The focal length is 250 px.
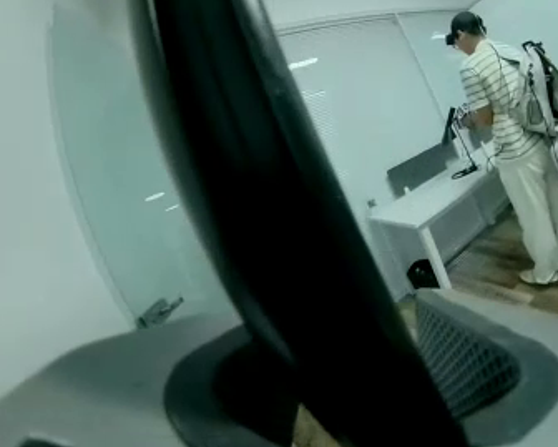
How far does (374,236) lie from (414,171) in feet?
2.106

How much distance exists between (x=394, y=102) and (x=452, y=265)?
4.989ft

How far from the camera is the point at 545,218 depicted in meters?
0.836

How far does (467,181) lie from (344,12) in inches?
68.32

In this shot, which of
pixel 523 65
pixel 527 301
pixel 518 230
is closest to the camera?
pixel 523 65

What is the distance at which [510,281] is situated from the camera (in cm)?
125.2

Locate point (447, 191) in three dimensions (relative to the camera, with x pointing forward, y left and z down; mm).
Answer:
(1382, -1088, -172)

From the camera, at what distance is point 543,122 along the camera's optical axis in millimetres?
677

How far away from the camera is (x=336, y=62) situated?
5.414ft

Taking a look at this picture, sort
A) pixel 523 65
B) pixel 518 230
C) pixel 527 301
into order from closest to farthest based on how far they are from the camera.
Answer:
pixel 523 65 < pixel 527 301 < pixel 518 230

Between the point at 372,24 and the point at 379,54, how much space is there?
1.028 ft

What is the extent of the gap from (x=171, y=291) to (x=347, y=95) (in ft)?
5.534

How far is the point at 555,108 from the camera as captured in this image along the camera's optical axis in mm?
650

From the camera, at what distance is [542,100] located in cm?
64.1

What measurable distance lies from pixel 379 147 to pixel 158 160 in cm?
149.7

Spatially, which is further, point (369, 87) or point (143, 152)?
point (369, 87)

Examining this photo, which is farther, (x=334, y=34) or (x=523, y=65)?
(x=334, y=34)

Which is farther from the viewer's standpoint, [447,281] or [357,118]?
[357,118]

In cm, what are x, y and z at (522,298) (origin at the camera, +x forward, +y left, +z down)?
(108.4, -142.0, 56.6)

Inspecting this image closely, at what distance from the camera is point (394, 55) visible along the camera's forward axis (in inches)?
66.00

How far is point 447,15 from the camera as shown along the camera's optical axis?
1.642 meters

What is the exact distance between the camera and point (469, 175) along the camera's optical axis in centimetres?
140.1

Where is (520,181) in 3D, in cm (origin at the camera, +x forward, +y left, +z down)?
(86.4, -119.1, -15.4)
